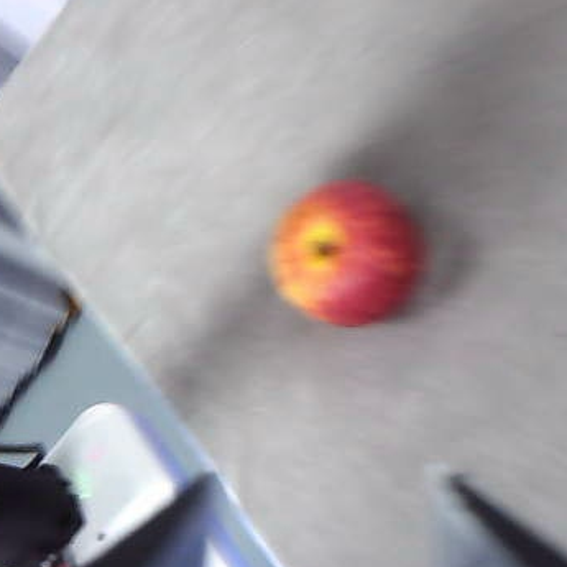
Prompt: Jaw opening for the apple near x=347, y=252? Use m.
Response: 0.076 m

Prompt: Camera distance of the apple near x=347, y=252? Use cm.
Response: 35.4 cm

